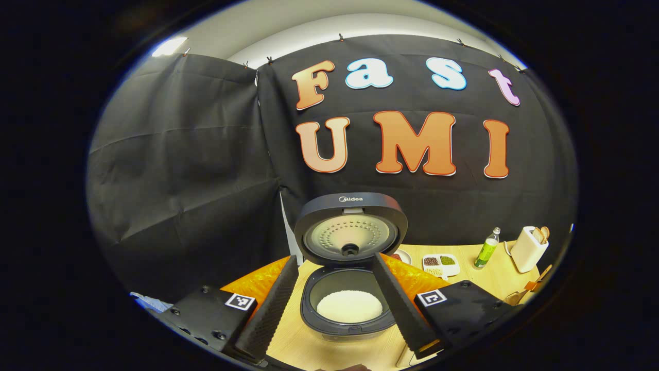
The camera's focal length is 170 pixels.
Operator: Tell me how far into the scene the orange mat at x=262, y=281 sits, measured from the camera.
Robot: 9.4 centimeters
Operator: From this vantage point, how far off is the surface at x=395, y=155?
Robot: 67.2 centimeters
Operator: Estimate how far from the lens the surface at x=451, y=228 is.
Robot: 62.3 centimeters
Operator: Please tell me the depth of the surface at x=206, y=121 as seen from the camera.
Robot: 58.6 centimeters
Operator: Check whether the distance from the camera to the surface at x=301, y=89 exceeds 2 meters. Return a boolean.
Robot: False
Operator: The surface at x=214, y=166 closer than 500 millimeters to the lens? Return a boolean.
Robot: False
